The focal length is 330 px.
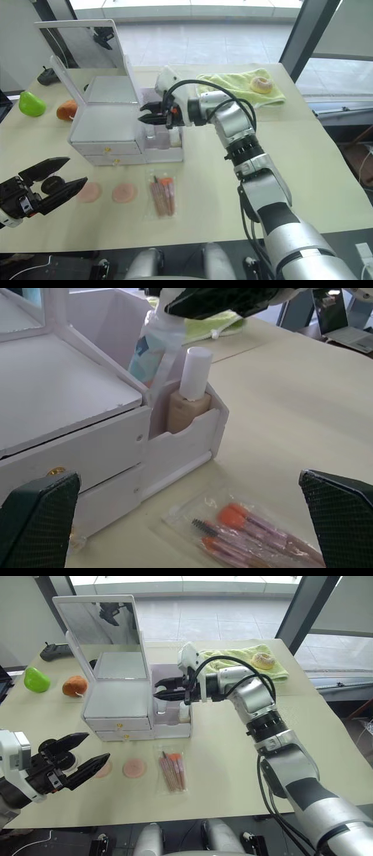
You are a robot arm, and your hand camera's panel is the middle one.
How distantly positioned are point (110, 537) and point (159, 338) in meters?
0.162

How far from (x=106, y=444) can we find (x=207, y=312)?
117 mm

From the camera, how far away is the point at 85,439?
7.95 inches

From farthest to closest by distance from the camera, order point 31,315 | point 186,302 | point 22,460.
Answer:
point 31,315 → point 186,302 → point 22,460

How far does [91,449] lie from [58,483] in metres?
0.131

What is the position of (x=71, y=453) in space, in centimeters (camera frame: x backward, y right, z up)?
(-19.8, -7.1, -1.5)

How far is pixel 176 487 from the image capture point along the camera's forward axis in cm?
32.4

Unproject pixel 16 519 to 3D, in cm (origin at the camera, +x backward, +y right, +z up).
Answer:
(-6.3, -3.4, -1.8)

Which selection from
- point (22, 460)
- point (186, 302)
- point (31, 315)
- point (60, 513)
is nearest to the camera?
point (60, 513)

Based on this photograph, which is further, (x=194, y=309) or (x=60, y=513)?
(x=194, y=309)

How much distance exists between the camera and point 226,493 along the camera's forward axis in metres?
0.326

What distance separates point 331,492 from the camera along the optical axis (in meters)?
0.087

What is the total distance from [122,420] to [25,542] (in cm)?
16.2

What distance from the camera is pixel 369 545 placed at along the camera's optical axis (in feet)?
0.235

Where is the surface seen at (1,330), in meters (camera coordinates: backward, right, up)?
(-0.260, -0.150, 0.079)

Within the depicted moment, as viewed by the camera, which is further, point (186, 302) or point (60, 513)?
point (186, 302)

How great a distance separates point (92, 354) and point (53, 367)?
3.4cm

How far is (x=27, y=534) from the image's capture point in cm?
6.2

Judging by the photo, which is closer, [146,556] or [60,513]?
[60,513]

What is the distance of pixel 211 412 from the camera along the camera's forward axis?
1.078 ft

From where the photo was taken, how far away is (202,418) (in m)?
0.319

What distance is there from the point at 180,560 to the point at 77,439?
5.14 inches

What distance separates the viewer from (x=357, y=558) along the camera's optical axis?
0.075 meters
